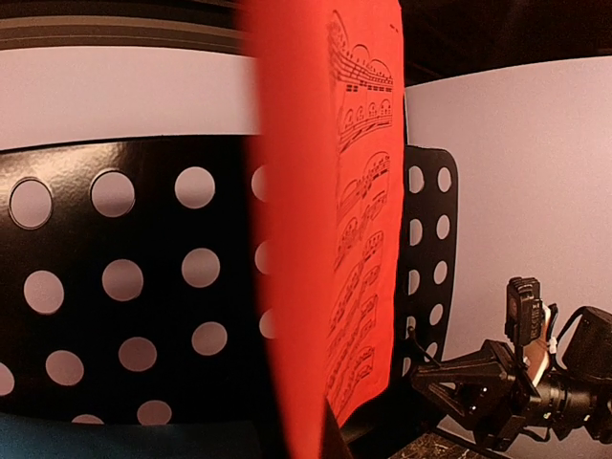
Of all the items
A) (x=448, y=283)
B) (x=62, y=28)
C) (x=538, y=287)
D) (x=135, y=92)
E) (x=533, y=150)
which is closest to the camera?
(x=538, y=287)

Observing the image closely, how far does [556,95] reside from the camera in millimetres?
488

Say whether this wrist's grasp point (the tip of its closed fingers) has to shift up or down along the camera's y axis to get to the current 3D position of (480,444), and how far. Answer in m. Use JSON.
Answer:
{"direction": "down", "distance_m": 0.127}

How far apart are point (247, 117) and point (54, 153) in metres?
0.478

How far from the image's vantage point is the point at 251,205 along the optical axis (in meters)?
0.181

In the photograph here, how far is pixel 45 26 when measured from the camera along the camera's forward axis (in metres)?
1.602

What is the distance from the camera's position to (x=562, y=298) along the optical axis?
53.1cm

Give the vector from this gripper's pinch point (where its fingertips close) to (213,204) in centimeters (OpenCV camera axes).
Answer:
(-4.6, -6.8, 7.5)

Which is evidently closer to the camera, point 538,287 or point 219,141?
point 219,141

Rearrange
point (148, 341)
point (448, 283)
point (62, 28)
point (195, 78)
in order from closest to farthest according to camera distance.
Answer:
point (148, 341)
point (448, 283)
point (195, 78)
point (62, 28)

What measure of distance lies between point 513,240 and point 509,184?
0.413 ft

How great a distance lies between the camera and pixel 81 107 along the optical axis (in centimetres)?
39.1

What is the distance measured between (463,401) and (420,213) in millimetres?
176

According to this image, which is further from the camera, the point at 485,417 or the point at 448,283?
the point at 448,283

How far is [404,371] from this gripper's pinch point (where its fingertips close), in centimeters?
22.4

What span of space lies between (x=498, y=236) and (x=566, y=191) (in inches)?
7.66

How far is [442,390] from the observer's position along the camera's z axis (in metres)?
0.252

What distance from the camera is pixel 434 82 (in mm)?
729

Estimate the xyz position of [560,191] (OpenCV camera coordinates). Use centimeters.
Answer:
(53.9, -8.0, 52.0)

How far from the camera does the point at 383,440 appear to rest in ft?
0.829

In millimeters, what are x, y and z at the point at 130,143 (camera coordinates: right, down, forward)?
(-81, -42, 140)

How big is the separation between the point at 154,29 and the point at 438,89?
8.015 ft

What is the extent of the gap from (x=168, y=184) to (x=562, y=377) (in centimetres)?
36.2

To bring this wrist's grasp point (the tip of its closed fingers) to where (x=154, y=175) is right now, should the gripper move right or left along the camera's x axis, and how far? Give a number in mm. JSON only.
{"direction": "left", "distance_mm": 73}

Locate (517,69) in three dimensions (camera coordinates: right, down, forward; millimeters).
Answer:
(481, -353, 544)

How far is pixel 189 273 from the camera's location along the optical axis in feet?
0.536

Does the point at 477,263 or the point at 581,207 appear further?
the point at 477,263
